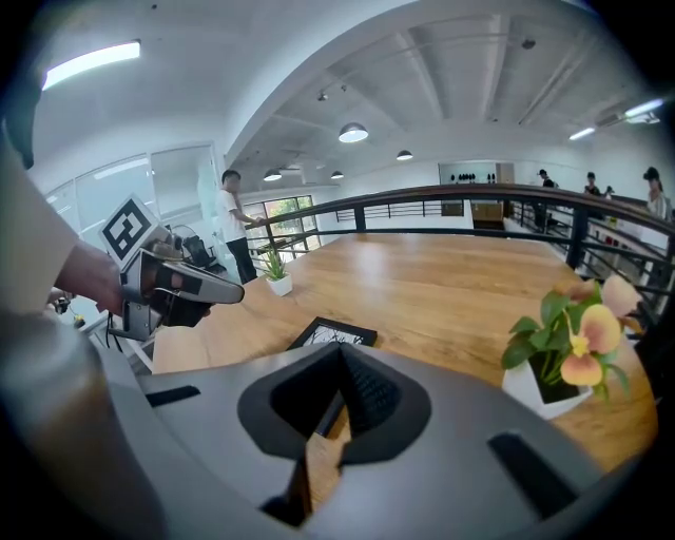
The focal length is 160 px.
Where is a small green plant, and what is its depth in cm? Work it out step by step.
Position in the image: (275, 270)
Edges: (275, 253), (275, 280)
Size in the image = 280 − 253 = 27 px
Real size ≈ 6.7 cm
Depth = focal length × real size / size in the image = 160 × 6.7 / 27 = 39.7 cm
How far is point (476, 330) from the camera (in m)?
0.187
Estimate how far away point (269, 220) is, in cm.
170.7
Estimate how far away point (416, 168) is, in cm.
458.7
